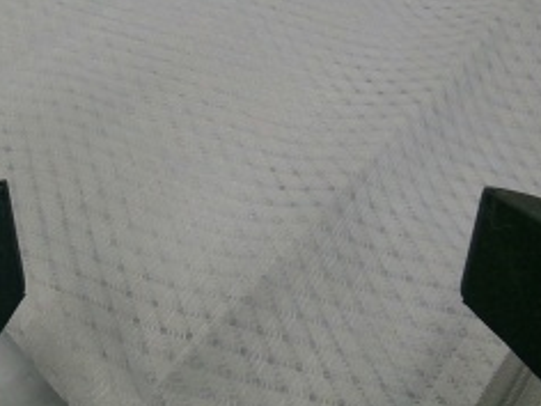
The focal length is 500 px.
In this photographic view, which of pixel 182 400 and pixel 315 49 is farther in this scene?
pixel 315 49

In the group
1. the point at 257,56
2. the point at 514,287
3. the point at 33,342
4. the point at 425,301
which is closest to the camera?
the point at 514,287

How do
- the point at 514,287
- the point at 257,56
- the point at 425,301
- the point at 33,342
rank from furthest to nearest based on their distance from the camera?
the point at 257,56 → the point at 425,301 → the point at 33,342 → the point at 514,287

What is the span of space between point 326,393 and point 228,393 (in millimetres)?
26

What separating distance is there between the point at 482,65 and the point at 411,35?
0.092 feet

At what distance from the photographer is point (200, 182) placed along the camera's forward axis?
151mm

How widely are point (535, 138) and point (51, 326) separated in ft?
0.553

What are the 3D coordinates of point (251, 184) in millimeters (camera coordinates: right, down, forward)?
(-6, -6, 153)

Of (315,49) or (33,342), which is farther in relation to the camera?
(315,49)

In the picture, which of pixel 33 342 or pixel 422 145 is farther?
pixel 422 145

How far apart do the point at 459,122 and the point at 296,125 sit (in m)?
0.058

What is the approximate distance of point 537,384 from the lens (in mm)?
140

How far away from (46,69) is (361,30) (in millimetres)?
116

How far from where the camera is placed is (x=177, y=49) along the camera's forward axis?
17.5 cm

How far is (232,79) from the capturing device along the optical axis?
0.172 m

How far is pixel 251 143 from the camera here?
0.528 feet

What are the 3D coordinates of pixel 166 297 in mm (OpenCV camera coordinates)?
(-28, 25, 131)

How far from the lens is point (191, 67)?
17.2 cm

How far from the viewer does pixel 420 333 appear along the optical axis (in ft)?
0.464

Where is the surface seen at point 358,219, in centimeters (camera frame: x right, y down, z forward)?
(2.6, 0.5, 15.5)

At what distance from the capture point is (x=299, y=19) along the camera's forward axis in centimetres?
19.2

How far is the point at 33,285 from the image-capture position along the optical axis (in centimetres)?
12.6

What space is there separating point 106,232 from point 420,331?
0.091 metres
